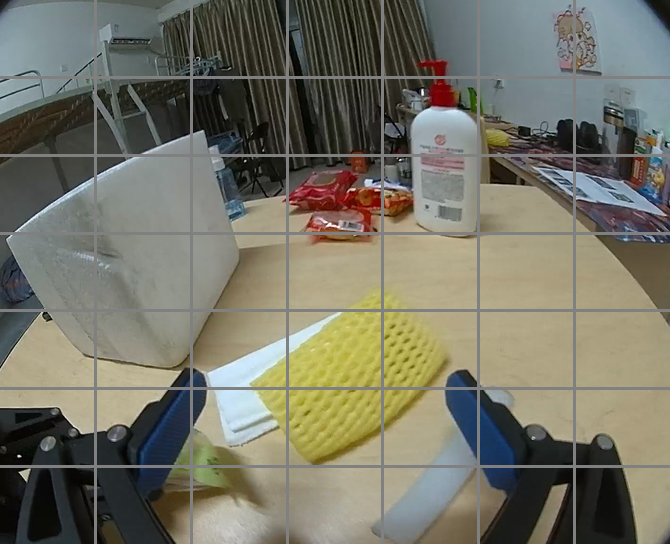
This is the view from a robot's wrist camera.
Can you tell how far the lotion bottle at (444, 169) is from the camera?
approx. 11 inches

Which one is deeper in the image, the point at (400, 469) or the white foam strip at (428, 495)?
the point at (400, 469)

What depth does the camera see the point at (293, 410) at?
approx. 5 inches

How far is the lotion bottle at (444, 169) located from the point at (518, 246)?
approx. 5 inches

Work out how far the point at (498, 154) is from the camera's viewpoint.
approx. 26 inches

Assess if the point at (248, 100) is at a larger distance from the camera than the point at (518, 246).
yes

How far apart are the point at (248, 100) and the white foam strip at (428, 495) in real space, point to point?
approx. 153 inches

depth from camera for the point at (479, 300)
approx. 9 inches

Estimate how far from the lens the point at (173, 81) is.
approx. 76 inches

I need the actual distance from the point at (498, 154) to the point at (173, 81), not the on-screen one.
approx. 107 inches

